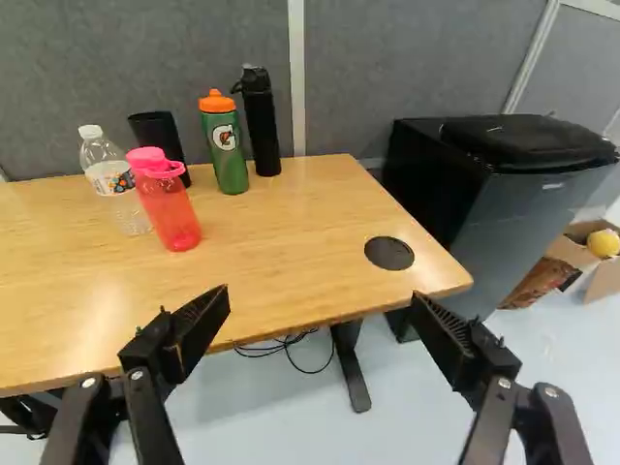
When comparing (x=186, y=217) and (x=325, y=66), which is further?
(x=325, y=66)

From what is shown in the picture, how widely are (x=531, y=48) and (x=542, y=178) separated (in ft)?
1.99

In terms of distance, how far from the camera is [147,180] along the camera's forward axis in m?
0.33

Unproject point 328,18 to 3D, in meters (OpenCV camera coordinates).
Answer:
(0.027, -0.586, 0.603)

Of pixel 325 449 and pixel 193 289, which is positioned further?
pixel 325 449

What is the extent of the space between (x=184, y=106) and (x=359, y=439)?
113.3 cm

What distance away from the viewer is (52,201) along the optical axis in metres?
0.54

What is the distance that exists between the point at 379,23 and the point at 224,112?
52.7cm

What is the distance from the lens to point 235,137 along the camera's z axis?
509mm

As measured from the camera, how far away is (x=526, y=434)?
0.10 m

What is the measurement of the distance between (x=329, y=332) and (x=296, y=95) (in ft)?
2.98

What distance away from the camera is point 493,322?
109.1 cm

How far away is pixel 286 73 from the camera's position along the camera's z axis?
0.66m

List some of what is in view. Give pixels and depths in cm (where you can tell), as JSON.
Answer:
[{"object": "clear bottle", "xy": [115, 185]}, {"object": "black bottle", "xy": [262, 121], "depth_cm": 57.1}, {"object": "wooden table", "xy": [292, 217], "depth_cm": 51.9}, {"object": "black cup", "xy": [159, 139], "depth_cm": 50.4}, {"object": "pink-red bottle", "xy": [170, 205], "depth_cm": 36.3}, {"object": "green bottle", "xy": [228, 151], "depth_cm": 51.5}]

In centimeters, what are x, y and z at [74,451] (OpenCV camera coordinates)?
(-8.3, 7.2, 7.3)

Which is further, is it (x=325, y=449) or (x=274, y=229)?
(x=325, y=449)

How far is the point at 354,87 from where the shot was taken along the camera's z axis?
728 millimetres

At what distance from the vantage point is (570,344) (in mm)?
1006
